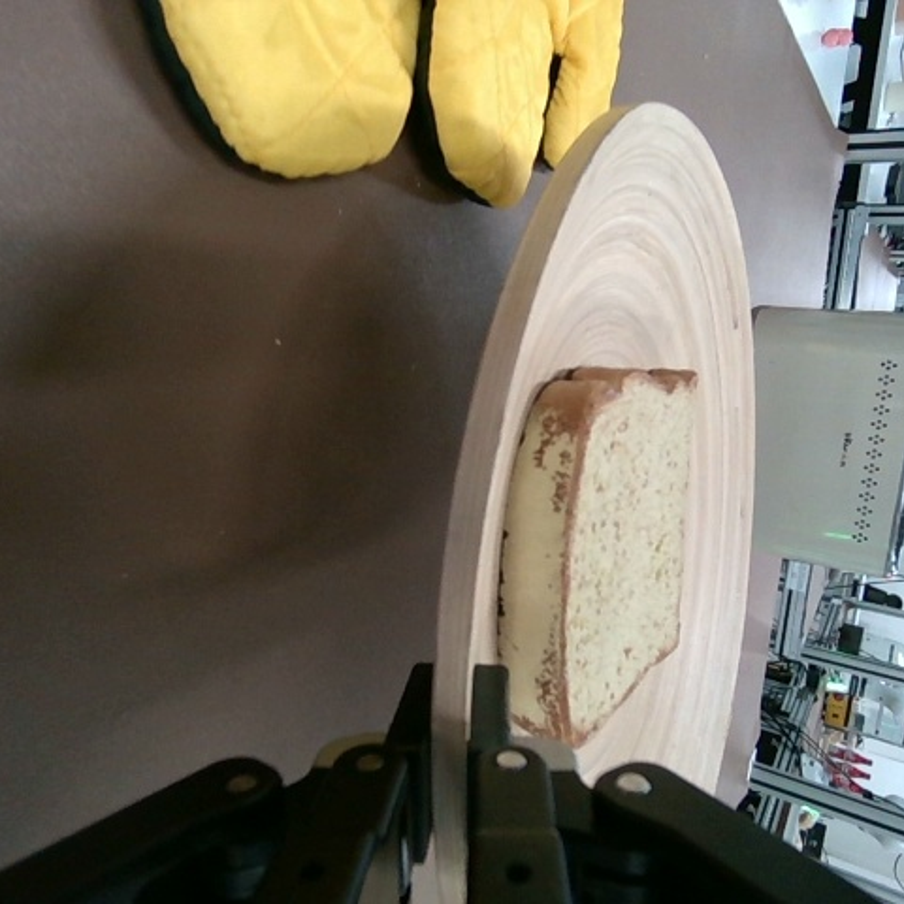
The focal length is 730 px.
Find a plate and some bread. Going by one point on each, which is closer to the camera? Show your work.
Plate: at (628, 245), depth ≈ 21.9 cm
Bread: at (620, 547), depth ≈ 19.7 cm
Depths: 19.7 < 21.9
Answer: bread
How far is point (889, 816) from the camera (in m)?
1.34
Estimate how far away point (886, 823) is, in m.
1.34
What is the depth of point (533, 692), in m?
0.18
